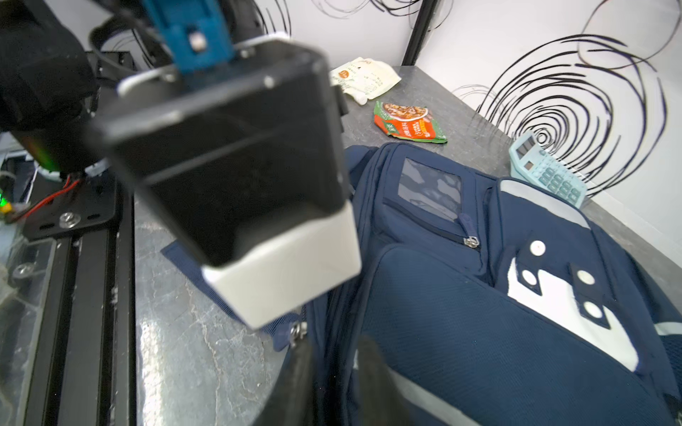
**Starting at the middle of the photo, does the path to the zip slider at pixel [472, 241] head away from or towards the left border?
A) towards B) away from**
B

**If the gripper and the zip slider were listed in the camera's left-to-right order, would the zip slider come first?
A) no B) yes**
A

